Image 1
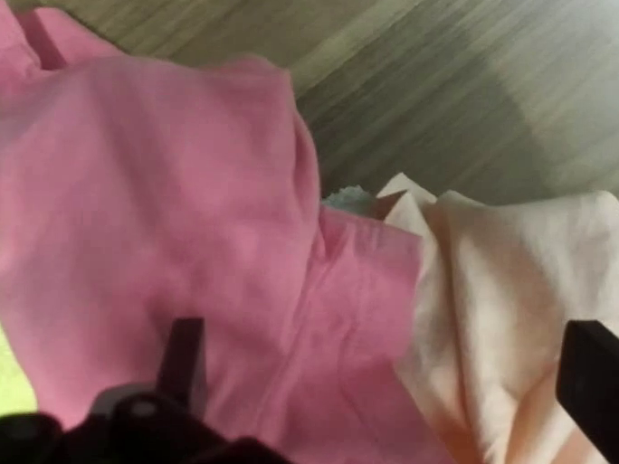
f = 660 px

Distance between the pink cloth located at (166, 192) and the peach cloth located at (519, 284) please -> 10.5 cm.
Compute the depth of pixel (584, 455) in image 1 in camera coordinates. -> 19.5 cm.
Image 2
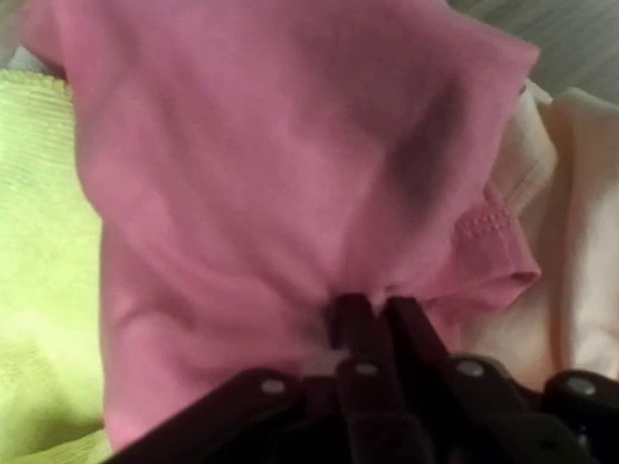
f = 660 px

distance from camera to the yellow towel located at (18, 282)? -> 19.9 cm.
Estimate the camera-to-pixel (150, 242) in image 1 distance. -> 16.1 cm.
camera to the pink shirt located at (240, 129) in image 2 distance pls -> 17.0 cm.
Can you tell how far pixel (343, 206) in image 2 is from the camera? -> 16.8 cm.
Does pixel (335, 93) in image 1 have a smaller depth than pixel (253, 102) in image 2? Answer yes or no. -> No.
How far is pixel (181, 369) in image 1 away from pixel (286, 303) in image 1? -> 4.3 cm.
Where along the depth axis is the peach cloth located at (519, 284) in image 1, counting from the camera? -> 19.7 cm.
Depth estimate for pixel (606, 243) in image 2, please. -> 18.2 cm.
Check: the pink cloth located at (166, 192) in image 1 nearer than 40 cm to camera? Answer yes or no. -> Yes.
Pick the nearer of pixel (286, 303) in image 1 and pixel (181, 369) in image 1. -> Pixel (181, 369) in image 1.
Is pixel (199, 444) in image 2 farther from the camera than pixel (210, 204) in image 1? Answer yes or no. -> No.
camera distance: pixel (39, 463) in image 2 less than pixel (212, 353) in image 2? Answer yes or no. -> No.
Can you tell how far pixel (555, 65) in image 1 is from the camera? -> 31.9 cm.
